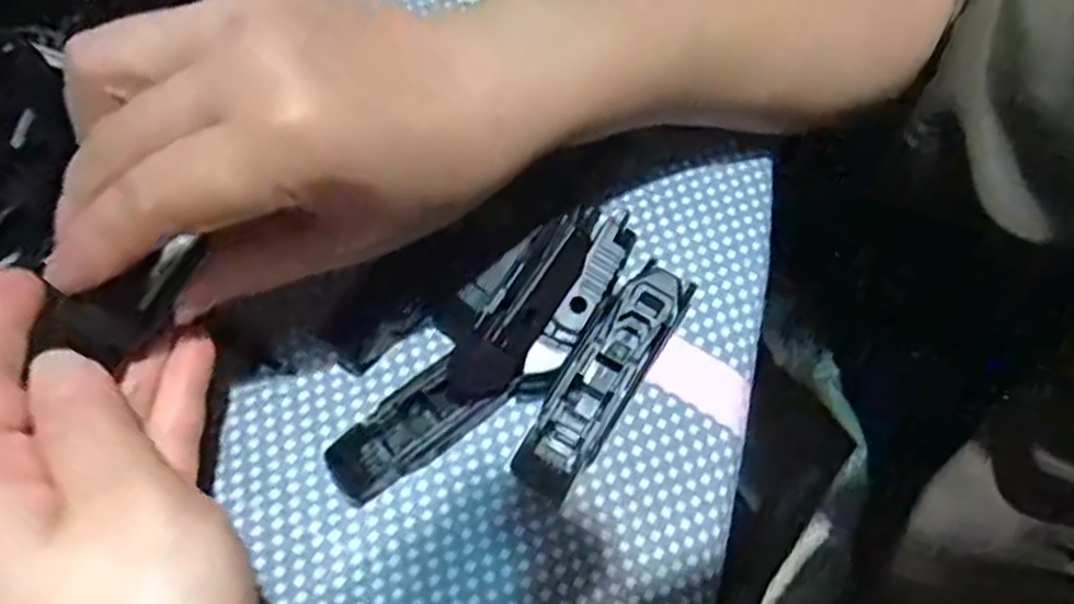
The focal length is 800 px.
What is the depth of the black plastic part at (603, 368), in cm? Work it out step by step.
Endpoints: (668, 270), (530, 489)
Real span ≈ 8.3 cm
Apparent span = sqrt((668 - 530)^2 + (489 - 270)^2) = 259 px
Depth = focal length * real span / apparent span = 800 * 8.3 / 259 = 25.6 cm
